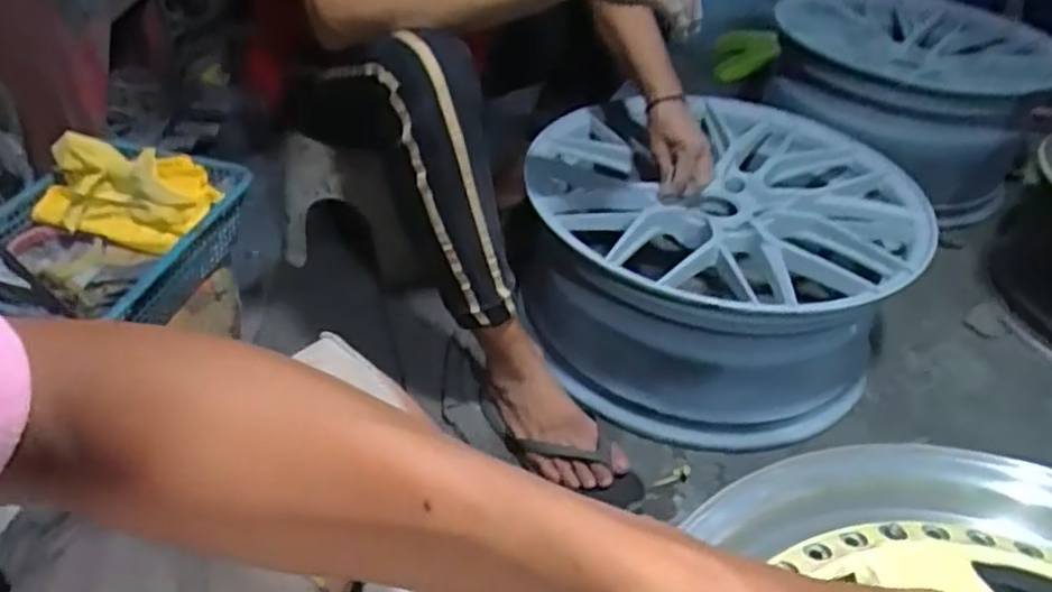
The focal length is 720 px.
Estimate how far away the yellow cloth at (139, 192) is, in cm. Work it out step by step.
Edge pixels: (50, 150), (222, 197)
True size: about 20.8 cm
Size in pixels = sqrt((222 - 50)^2 + (197 - 150)^2) = 178 px
Depth = focal length * true size / size in pixels = 720 * 20.8 / 178 = 84.1 cm
